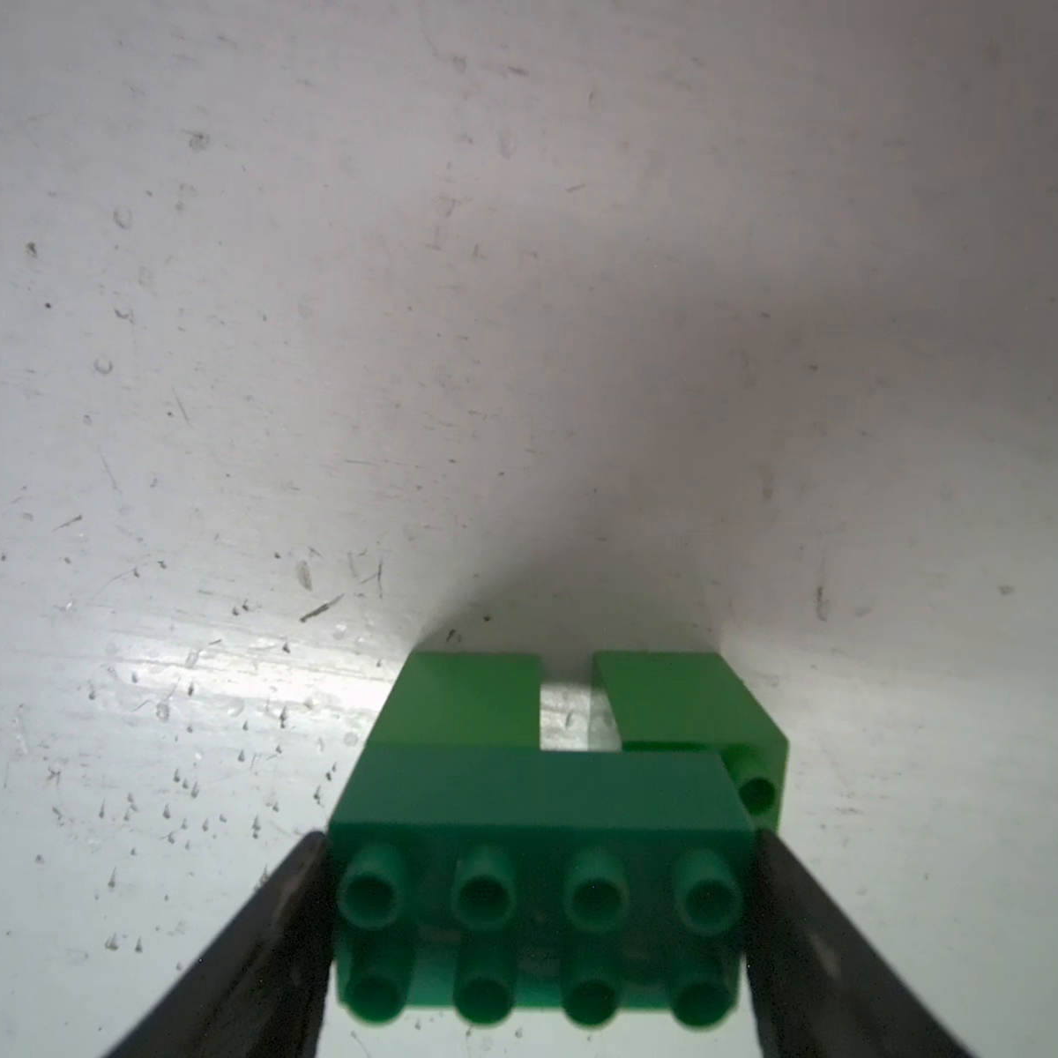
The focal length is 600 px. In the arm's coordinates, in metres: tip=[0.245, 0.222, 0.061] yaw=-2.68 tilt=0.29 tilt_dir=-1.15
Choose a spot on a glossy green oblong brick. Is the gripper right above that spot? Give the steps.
Glossy green oblong brick: pixel (542, 796)
Going straight down, the gripper lands at: (544, 861)
Gap right in the image ≈ -0.001 m
Gap up in the image ≈ 0.014 m
Image right, in the arm's axes = (cos(yaw), sin(yaw)) = (cos(-2.68), sin(-2.68)) = (-0.895, -0.445)
Image up, in the arm's axes = (-sin(yaw), cos(yaw)) = (0.445, -0.895)
Move = gap right × image right + gap up × image up = -0.001 × (-0.895, -0.445) + 0.014 × (0.445, -0.895) = (0.007, -0.012) m
Goal = tip + move = (0.245, 0.222) + (0.007, -0.012) = (0.252, 0.210) m
Length of the move = √(0.007² + (-0.012)²) = 0.014 m
Lined up (within 0.02 m)? 0.014 < 0.02, so yes
